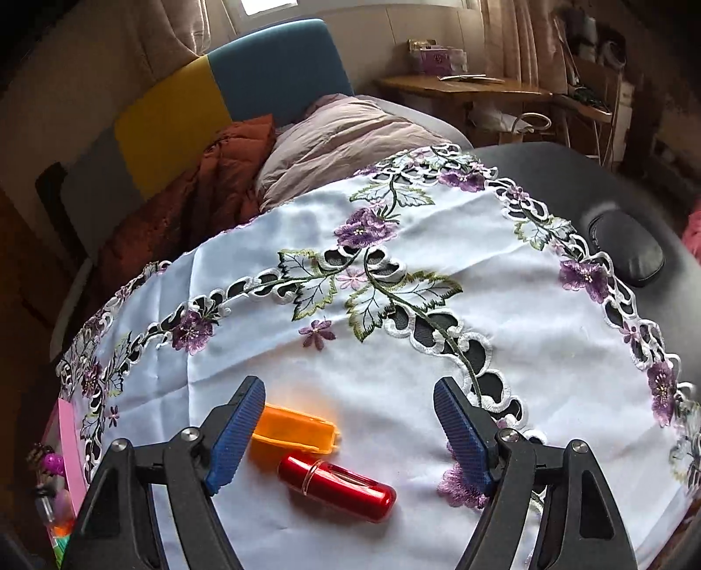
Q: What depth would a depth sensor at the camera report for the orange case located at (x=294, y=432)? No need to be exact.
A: 0.16 m.
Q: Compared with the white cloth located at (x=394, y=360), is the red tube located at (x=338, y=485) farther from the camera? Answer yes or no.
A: No.
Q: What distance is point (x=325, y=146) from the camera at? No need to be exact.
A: 0.42 m.
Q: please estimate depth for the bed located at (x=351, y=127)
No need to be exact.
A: 0.42 m.
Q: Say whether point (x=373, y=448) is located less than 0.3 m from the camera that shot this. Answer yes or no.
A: Yes.
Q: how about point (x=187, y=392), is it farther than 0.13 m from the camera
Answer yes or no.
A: Yes.
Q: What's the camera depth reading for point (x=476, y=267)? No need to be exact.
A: 0.21 m.
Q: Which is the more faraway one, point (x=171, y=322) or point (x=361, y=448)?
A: Point (x=171, y=322).
